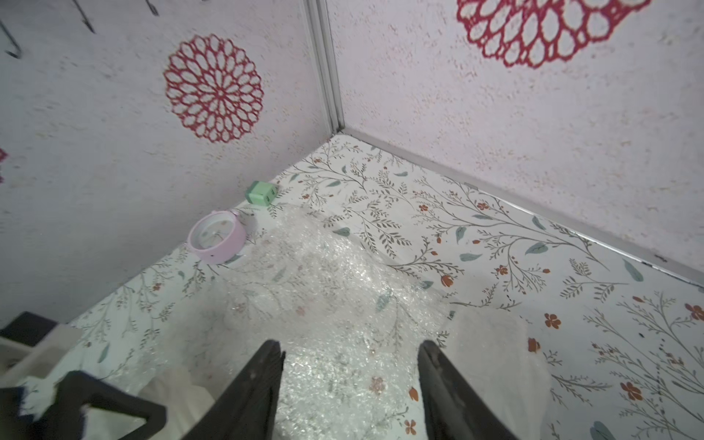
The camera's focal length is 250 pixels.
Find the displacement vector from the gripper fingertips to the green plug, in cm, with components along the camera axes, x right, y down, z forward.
-16.7, -9.4, 37.9
